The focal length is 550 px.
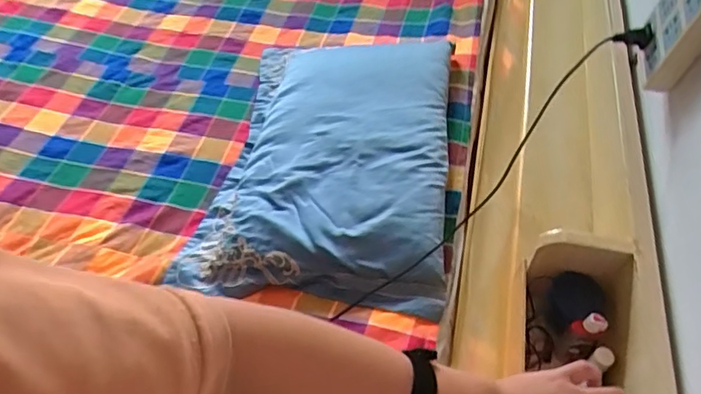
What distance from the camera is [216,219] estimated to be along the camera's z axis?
109.2 cm

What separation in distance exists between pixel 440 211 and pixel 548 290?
1.418ft

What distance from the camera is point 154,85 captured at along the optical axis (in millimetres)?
1368

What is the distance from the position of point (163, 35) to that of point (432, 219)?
0.93 meters

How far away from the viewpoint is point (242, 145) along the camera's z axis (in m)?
1.26

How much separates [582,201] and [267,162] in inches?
24.78

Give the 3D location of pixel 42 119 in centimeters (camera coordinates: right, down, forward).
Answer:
(-69.2, -17.4, 123.1)

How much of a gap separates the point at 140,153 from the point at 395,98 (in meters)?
0.58

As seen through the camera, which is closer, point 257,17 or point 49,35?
point 49,35

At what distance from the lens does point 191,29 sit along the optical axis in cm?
152.4

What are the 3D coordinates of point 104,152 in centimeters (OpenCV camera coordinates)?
(-54.3, -9.9, 120.7)

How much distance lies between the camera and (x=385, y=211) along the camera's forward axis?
3.301 feet

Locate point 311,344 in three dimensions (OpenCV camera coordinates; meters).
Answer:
(-0.025, 0.094, 0.350)

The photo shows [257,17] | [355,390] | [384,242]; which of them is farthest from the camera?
[257,17]

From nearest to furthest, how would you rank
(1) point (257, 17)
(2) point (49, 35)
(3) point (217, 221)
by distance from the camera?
(3) point (217, 221) < (2) point (49, 35) < (1) point (257, 17)

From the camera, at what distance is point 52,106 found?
50.25 inches

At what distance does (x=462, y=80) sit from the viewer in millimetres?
1411

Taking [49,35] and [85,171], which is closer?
[85,171]

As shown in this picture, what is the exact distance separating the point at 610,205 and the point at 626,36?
0.21 meters

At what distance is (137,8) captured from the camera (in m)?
1.59

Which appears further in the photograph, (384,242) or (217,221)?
(217,221)

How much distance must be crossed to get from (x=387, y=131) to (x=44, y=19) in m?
0.96

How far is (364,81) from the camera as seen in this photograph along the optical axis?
1.25m
